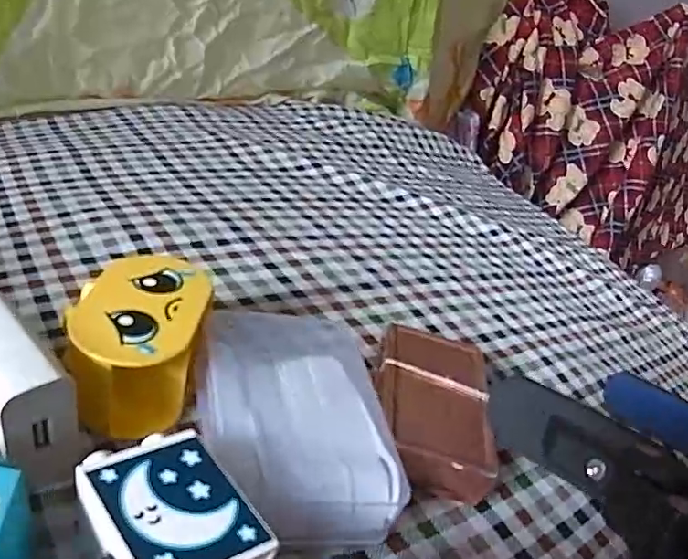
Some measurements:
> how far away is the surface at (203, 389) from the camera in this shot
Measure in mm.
154mm
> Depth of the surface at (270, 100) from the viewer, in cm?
52cm
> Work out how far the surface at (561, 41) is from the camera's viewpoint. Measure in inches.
29in
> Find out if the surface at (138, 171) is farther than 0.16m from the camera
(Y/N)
Y
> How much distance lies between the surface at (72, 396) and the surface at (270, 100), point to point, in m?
0.45m
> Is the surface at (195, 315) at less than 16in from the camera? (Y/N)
Y
